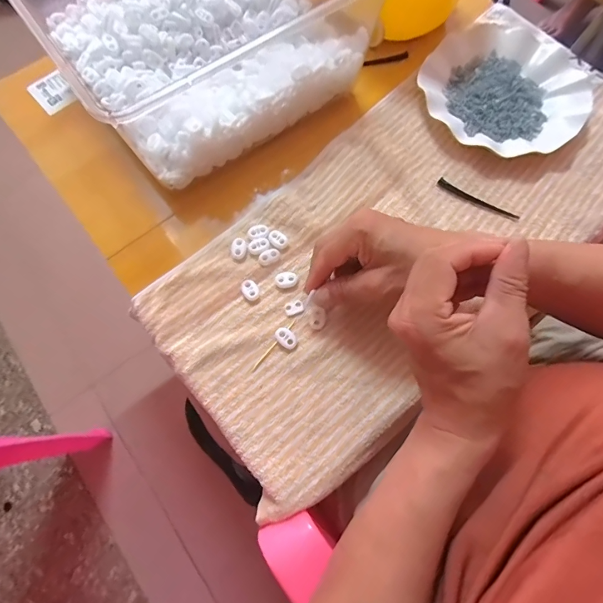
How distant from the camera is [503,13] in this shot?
1.706 ft

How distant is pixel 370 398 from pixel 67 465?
0.75 meters

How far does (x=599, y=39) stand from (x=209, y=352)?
1.32m

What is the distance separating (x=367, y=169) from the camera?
1.462 feet

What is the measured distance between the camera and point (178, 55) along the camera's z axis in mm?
438

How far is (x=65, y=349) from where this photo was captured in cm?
87.6

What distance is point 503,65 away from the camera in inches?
19.00

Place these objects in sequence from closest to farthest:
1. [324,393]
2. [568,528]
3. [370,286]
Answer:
[568,528] → [370,286] → [324,393]

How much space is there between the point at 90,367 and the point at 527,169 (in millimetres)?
893

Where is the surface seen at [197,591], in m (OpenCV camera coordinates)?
(-0.191, 0.533, 0.728)

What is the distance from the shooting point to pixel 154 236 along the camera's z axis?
44.9cm

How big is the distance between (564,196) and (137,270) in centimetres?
46.8

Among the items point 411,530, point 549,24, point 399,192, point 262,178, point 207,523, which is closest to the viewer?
point 411,530

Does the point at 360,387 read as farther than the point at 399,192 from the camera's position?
No

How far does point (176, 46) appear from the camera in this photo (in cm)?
43.4

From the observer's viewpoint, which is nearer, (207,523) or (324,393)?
(324,393)

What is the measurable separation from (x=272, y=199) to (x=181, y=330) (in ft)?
0.55

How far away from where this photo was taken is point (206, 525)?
792 millimetres

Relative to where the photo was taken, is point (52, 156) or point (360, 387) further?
point (52, 156)

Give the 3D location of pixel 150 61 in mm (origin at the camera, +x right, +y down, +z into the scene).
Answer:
(-161, -255, 422)

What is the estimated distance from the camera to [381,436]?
35.2 centimetres

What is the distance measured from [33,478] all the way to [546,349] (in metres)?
0.96

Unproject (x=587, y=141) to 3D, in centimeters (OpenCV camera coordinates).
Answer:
(32.5, -18.2, 45.0)
